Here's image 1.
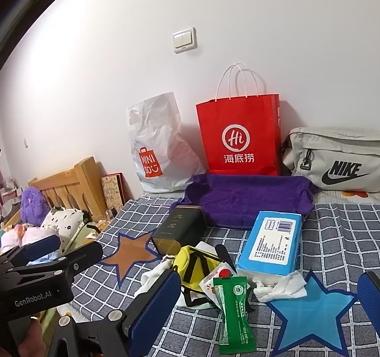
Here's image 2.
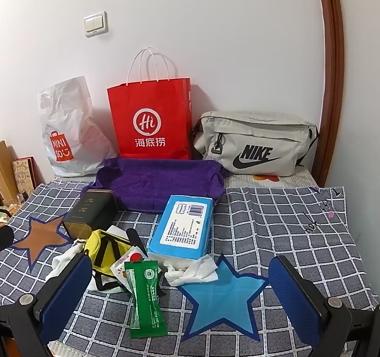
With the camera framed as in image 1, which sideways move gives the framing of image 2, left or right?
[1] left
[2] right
[2]
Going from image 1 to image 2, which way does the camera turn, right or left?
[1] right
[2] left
[1]
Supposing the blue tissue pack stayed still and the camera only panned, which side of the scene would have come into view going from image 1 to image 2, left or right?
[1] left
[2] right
[2]
